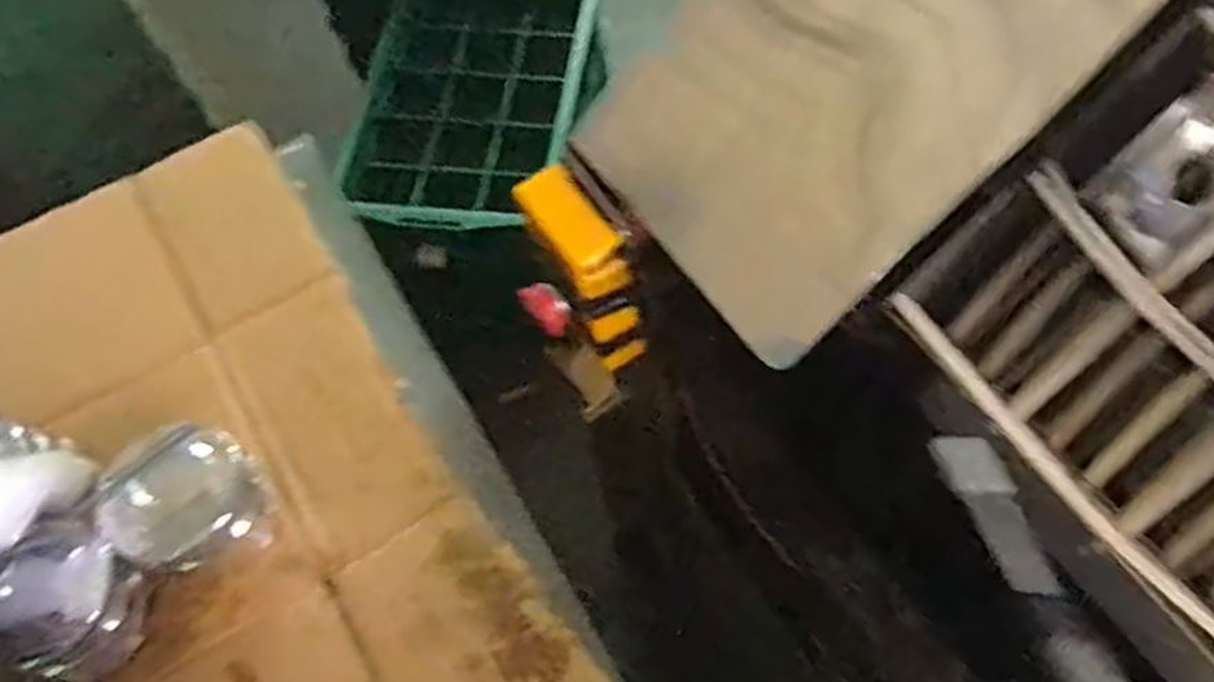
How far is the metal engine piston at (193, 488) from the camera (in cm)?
55.4
